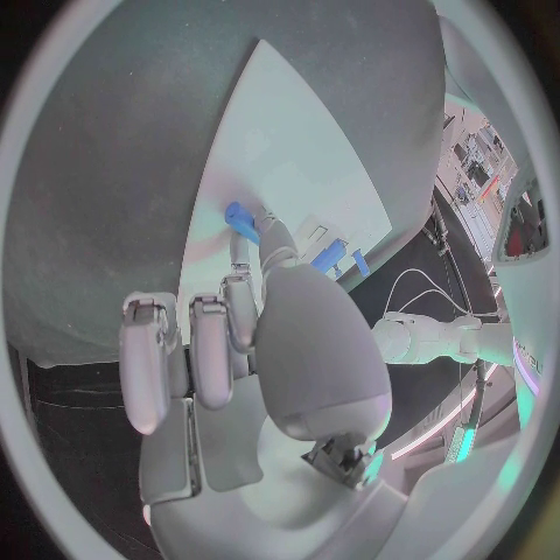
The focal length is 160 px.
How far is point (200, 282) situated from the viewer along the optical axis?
6.50 inches

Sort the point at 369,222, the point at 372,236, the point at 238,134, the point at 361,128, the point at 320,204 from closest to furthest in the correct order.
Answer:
1. the point at 238,134
2. the point at 361,128
3. the point at 320,204
4. the point at 369,222
5. the point at 372,236

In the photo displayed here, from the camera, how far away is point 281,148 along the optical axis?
9.2 cm

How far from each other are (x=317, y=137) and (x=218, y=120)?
0.07 meters

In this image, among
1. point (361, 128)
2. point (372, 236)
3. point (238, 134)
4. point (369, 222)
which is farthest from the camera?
point (372, 236)

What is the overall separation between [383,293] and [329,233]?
2.132 feet

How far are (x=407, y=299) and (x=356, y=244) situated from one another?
568 millimetres

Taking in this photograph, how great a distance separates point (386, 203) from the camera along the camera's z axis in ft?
0.69

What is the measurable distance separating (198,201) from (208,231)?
0.087ft

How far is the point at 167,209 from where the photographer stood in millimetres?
93

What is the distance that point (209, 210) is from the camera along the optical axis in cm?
10.7

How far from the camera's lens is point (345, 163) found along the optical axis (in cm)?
12.0

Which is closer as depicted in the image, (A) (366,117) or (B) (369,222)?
(A) (366,117)

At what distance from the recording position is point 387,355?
320 mm

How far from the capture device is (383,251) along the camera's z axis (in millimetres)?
435

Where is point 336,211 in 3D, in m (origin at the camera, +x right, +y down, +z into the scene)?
(0.072, -0.063, 0.170)

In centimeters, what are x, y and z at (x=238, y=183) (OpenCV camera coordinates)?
(-2.5, -5.3, 10.1)

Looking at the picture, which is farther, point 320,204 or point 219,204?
point 320,204

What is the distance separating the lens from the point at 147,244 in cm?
10.3

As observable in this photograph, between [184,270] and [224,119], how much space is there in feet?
0.37

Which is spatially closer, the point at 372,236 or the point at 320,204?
the point at 320,204

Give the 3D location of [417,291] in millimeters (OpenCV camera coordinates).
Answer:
(646, 43, 546)

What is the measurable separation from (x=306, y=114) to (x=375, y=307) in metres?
0.80
